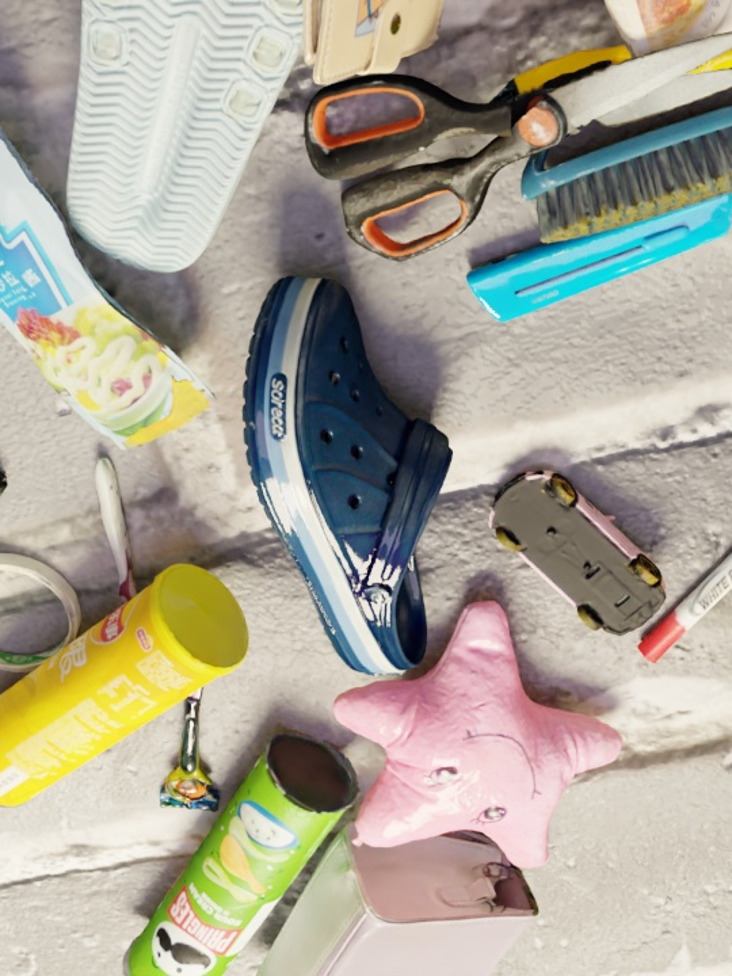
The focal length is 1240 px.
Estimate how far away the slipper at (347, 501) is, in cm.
69.2
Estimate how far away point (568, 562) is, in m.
0.733
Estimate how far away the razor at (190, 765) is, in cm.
84.2
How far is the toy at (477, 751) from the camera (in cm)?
81.1
